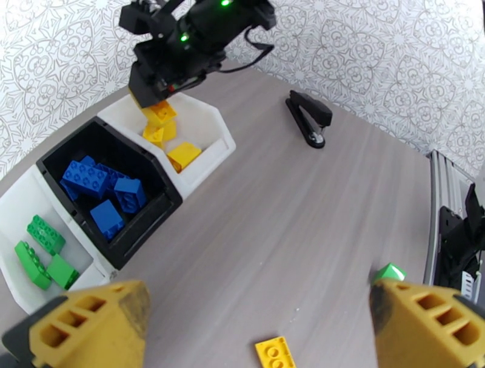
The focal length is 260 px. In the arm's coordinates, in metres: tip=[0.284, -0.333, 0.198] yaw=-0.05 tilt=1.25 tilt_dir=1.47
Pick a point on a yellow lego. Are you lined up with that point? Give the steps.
Yellow lego: at (273, 351)
Where the gripper would land if it went straight down: (229, 342)
Offset right in the image ~ 0.047 m
Offset up in the image ~ -0.012 m
Image right, in the arm's axes = (cos(yaw), sin(yaw)) = (cos(-0.05), sin(-0.05)) = (0.999, -0.050)
Image up, in the arm's axes = (-sin(yaw), cos(yaw)) = (0.050, 0.999)
Move = offset right * image right + offset up * image up = 0.047 * (0.999, -0.050) + (-0.012) * (0.050, 0.999) = (0.046, -0.014) m
Target = tip + move = (0.284, -0.333) + (0.046, -0.014) = (0.330, -0.347) m
Length of the move = sqrt(0.046**2 + (-0.014)**2) = 0.048 m
Lined up (within 0.02 m)? 0.048 >= 0.02, so no
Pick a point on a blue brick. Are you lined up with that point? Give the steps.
Blue brick: at (128, 189)
Where the gripper would land if it went straight down: (229, 342)
Offset right in the image ~ -0.131 m
Offset up in the image ~ 0.150 m
Image right, in the arm's axes = (cos(yaw), sin(yaw)) = (cos(-0.05), sin(-0.05)) = (0.999, -0.050)
Image up, in the arm's axes = (-sin(yaw), cos(yaw)) = (0.050, 0.999)
Move = offset right * image right + offset up * image up = -0.131 * (0.999, -0.050) + 0.150 * (0.050, 0.999) = (-0.123, 0.156) m
Target = tip + move = (0.284, -0.333) + (-0.123, 0.156) = (0.161, -0.177) m
Length of the move = sqrt((-0.123)**2 + 0.156**2) = 0.199 m
Lined up (within 0.02 m)? 0.199 >= 0.02, so no
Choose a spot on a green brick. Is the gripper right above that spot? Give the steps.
Green brick: at (51, 240)
Where the gripper would land if it went straight down: (229, 342)
Offset right in the image ~ -0.239 m
Offset up in the image ~ 0.073 m
Image right, in the arm's axes = (cos(yaw), sin(yaw)) = (cos(-0.05), sin(-0.05)) = (0.999, -0.050)
Image up, in the arm's axes = (-sin(yaw), cos(yaw)) = (0.050, 0.999)
Move = offset right * image right + offset up * image up = -0.239 * (0.999, -0.050) + 0.073 * (0.050, 0.999) = (-0.235, 0.085) m
Target = tip + move = (0.284, -0.333) + (-0.235, 0.085) = (0.049, -0.248) m
Length of the move = sqrt((-0.235)**2 + 0.085**2) = 0.250 m
Lined up (within 0.02 m)? 0.250 >= 0.02, so no
